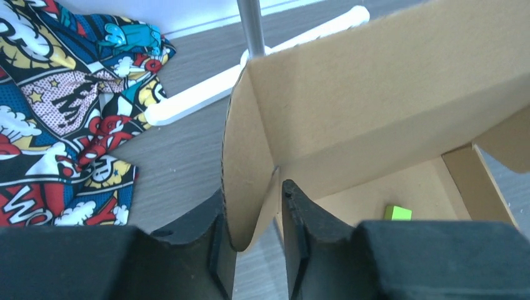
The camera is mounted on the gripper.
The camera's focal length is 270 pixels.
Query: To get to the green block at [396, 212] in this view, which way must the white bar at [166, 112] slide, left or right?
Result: right
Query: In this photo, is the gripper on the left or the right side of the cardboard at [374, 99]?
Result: left
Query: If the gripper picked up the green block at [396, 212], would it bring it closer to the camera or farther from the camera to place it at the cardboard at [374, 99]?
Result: closer
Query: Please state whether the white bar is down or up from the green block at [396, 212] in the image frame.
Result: up
